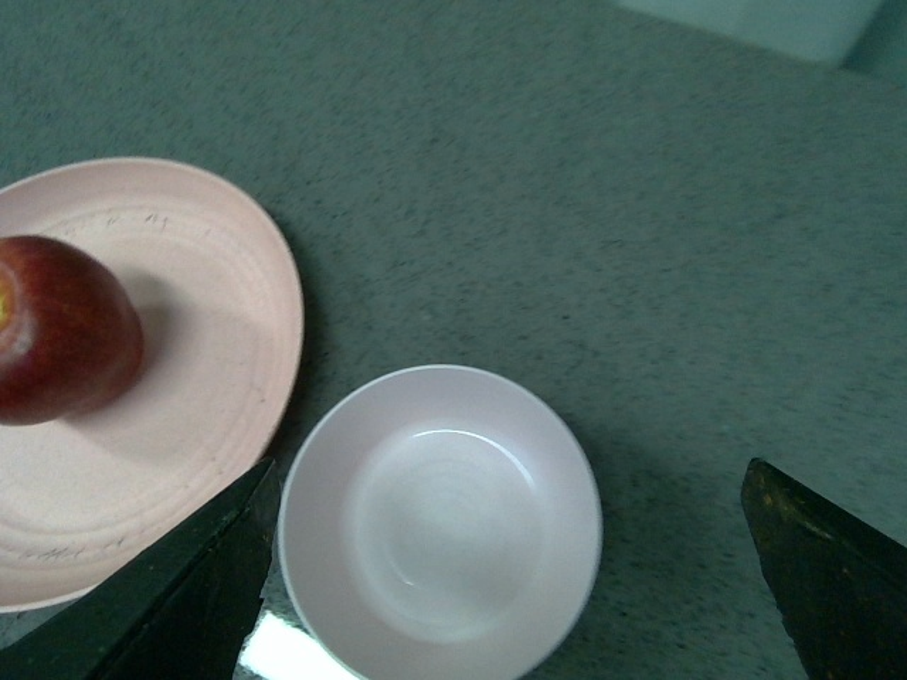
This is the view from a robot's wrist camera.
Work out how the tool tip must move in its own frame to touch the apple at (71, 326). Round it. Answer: 0.17 m left, 0.04 m down, 0.13 m forward.
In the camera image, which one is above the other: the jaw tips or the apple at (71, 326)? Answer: The apple at (71, 326).
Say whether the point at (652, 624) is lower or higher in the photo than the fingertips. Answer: Lower.
